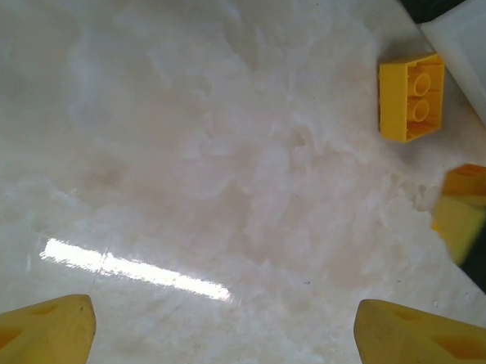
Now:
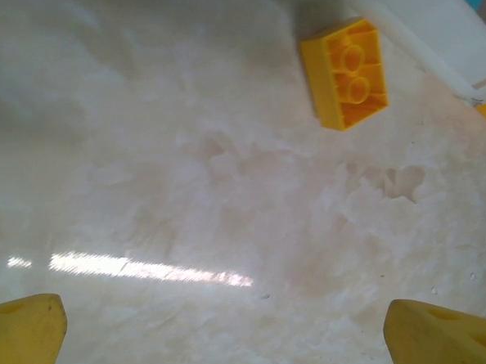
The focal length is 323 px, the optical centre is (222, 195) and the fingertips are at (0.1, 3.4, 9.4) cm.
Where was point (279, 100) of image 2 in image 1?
[354, 109]
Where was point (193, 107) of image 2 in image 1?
[290, 102]
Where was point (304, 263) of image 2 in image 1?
[343, 257]
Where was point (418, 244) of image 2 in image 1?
[431, 257]
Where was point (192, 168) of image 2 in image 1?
[278, 153]
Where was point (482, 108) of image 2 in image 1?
out of view
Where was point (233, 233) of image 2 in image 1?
[295, 218]
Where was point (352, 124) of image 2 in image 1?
[411, 138]
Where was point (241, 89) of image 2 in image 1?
[329, 94]
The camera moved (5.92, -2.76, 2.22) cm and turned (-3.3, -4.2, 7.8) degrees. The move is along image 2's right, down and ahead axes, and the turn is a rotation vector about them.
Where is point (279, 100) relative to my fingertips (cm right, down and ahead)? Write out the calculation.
In image 1: (354, 109)
Lens distortion: small
Without the rotation = (354, 109) rotated by (3.3, 4.2, -7.8) degrees = (370, 66)
Disparity in x = 370 - 279 = 91 px
Pixels from centre = 370 - 222 = 148 px
Depth = (focal length * move right - pixels from centre * move ahead) / disparity = (323 * 5.92 - 148 * 2.22) / 91 = (1912.16 - 328.56) / 91 = 1583.6 / 91 = 17.4 cm
Right of the camera = (x - centre x) * depth / focal length = (279 - 222) * 17.4 / 323 = 3.1 cm
Down from the camera = (y - centre y) * depth / focal length = (100 - 195) * 17.4 / 323 = -5.1 cm
Offset = (right, down, depth) - fingertips = (3.1, -5.1, 17.4) - (0.1, 3.4, 9.4) = (3.0, -8.5, 8.0) cm
If I closed now, would that point be between the fingertips? no
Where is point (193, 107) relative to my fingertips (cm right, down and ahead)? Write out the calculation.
In image 1: (290, 102)
Lens distortion: small
Without the rotation = (290, 102) rotated by (3.3, 4.2, -7.8) degrees = (302, 69)
Disparity in x = 302 - 193 = 109 px
Pixels from centre = 302 - 222 = 80 px
Depth = (focal length * move right - pixels from centre * move ahead) / disparity = (323 * 5.92 - 80 * 2.22) / 109 = (1912.16 - 177.6) / 109 = 1734.56 / 109 = 15.9 cm
Right of the camera = (x - centre x) * depth / focal length = (193 - 222) * 15.9 / 323 = -1.4 cm
Down from the camera = (y - centre y) * depth / focal length = (107 - 195) * 15.9 / 323 = -4.3 cm
Offset = (right, down, depth) - fingertips = (-1.4, -4.3, 15.9) - (0.1, 3.4, 9.4) = (-1.5, -7.7, 6.5) cm
If I closed now, would that point be between the fingertips? no
